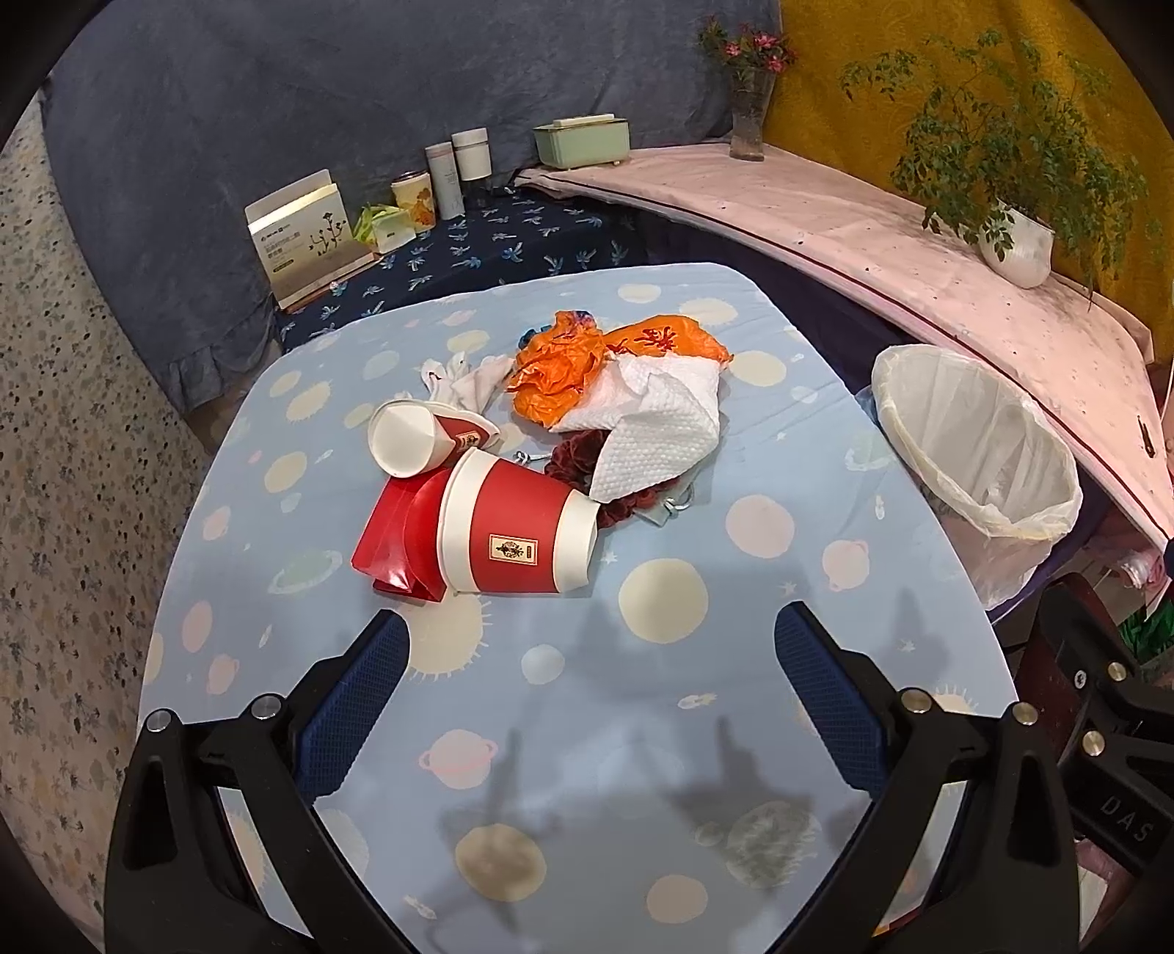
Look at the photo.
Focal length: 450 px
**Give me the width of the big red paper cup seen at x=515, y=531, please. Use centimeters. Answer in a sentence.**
The span of the big red paper cup seen at x=515, y=531 from edge to edge is 8.9 cm.

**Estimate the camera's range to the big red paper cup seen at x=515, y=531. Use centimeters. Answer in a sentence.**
The big red paper cup seen at x=515, y=531 sits 24.2 cm from the camera.

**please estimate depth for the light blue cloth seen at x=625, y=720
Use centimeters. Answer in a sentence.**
In this image, the depth of the light blue cloth seen at x=625, y=720 is roughly 21.2 cm.

